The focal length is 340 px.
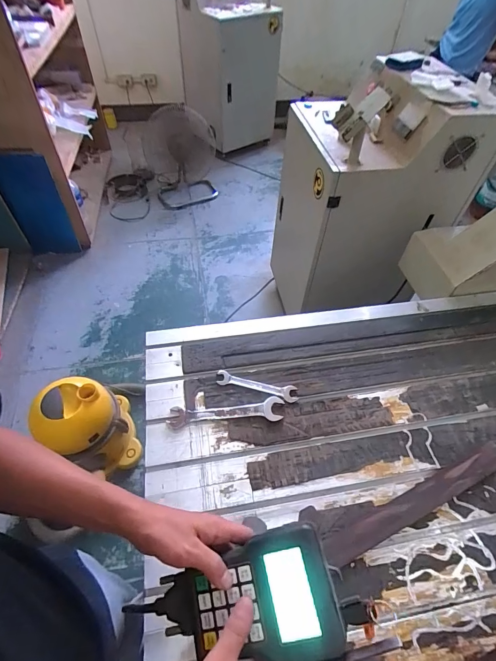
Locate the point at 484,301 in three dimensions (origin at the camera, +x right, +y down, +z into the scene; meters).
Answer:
(0.698, -0.087, 1.017)

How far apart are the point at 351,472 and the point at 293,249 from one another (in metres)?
1.369

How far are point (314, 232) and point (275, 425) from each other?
1.226 meters

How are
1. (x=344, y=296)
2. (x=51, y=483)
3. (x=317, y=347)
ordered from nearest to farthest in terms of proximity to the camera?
1. (x=51, y=483)
2. (x=317, y=347)
3. (x=344, y=296)

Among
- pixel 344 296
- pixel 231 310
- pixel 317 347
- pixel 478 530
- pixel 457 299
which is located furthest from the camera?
pixel 231 310

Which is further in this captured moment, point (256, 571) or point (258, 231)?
point (258, 231)

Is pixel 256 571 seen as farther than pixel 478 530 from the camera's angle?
No

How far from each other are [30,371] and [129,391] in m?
0.518

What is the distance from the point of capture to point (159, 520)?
0.361 m

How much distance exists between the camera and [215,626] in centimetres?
34.1

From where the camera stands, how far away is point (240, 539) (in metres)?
0.379

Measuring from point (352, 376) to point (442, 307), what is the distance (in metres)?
0.387

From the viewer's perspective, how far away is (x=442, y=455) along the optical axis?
730mm

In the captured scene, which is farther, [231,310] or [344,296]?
[231,310]

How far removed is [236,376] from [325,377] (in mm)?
217

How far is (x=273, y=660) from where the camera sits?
32.1 centimetres

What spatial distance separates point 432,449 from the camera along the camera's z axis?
0.738 m

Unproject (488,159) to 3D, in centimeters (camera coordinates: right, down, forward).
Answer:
(77.5, -55.2, 111.2)

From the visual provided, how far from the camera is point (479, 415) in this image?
789 millimetres

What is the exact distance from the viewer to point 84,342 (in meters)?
1.786

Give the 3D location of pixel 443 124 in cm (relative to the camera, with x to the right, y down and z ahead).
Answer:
(58.7, -62.1, 103.7)

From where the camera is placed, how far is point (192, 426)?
755 millimetres

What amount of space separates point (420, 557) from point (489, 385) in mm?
450
